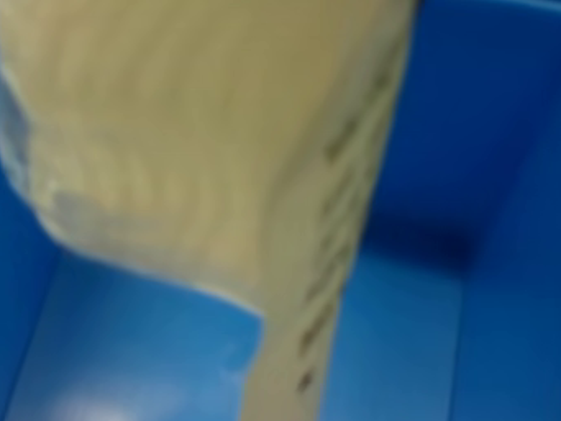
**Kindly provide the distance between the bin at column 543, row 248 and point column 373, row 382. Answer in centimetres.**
about 9.0 cm

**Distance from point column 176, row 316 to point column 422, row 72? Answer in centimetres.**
about 11.6 cm

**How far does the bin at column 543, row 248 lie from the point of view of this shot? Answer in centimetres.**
about 25.8 cm

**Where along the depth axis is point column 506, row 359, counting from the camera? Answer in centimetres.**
about 27.1 cm

